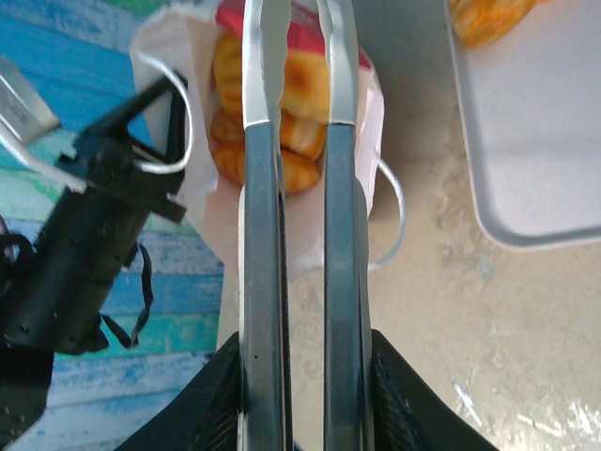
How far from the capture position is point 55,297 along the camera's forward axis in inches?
8.99

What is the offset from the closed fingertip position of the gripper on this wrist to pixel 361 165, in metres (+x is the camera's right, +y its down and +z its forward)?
(0.043, -0.074, 0.173)

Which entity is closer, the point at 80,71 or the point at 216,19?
the point at 216,19

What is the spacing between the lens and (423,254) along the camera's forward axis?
326mm

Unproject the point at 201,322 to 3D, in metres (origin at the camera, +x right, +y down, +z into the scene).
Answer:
(-0.210, 0.210, 0.776)

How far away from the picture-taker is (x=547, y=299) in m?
0.24

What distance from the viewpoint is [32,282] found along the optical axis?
8.94 inches

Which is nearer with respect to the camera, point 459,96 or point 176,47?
point 176,47

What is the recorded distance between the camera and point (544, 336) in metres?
0.24

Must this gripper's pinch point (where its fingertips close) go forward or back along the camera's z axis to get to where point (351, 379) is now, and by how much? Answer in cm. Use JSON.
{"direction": "back", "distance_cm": 1.7}

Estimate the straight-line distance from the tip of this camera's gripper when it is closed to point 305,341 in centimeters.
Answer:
39.1

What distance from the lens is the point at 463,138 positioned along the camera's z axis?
0.993ft

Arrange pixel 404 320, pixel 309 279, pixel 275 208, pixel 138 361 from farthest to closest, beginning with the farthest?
1. pixel 138 361
2. pixel 309 279
3. pixel 404 320
4. pixel 275 208

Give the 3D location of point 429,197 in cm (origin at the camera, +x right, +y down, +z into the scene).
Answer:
(11.4, -2.3, 32.6)

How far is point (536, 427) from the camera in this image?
235 mm

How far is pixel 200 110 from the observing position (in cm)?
30.4

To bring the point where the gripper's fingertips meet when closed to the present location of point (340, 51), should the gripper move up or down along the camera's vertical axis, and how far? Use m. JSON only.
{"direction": "up", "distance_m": 0.078}

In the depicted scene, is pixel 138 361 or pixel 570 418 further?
pixel 138 361

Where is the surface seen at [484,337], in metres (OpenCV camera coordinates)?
(0.136, 0.085, 0.271)

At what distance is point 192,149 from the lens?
0.30 m

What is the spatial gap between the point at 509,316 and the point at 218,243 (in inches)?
9.39

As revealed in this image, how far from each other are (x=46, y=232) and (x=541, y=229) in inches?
12.75

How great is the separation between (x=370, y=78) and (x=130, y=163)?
16.8 cm

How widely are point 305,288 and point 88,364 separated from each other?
1.536ft

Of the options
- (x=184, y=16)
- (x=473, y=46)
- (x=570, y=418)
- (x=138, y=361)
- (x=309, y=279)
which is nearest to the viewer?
(x=570, y=418)

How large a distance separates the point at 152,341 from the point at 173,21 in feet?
2.08

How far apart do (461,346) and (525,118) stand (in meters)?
0.17
